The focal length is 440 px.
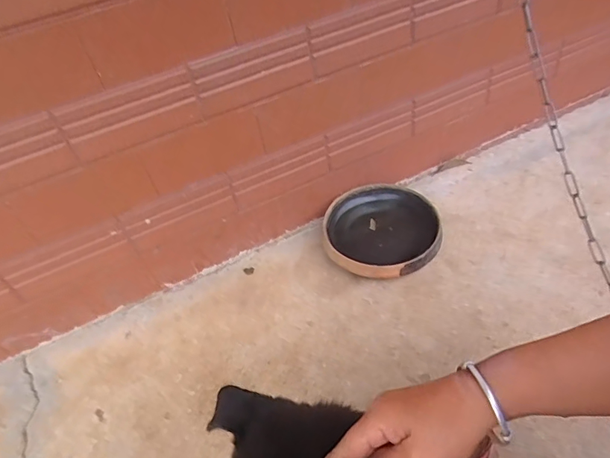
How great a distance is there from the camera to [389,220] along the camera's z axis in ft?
2.968

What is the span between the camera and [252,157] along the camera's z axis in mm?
789

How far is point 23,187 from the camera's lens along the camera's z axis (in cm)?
64.8

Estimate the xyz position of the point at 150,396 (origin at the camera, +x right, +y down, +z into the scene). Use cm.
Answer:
(-25.2, 27.4, 72.3)

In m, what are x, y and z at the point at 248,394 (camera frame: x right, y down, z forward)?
(-0.051, 0.149, 0.399)

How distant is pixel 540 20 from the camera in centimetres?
94.6

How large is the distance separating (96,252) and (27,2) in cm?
38.8

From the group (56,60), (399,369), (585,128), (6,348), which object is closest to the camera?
(56,60)

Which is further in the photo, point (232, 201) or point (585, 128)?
point (585, 128)

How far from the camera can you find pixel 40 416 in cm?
71.6

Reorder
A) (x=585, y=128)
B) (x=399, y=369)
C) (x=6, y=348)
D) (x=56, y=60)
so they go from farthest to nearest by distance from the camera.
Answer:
(x=585, y=128), (x=6, y=348), (x=399, y=369), (x=56, y=60)

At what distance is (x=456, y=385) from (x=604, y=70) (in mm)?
1163

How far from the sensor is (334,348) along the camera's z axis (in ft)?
2.445

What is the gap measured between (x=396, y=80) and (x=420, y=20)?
10.7cm

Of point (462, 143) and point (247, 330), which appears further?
point (462, 143)

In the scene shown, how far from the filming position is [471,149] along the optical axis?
3.440ft

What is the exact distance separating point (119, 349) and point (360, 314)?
1.428 ft

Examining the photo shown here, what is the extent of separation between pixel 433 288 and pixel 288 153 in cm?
36.1

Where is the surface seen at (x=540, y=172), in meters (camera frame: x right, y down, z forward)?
(0.522, -0.125, 0.980)

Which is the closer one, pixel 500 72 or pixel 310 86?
pixel 310 86

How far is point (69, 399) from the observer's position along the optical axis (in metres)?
0.731

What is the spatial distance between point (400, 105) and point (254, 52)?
13.10 inches

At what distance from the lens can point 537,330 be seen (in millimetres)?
724
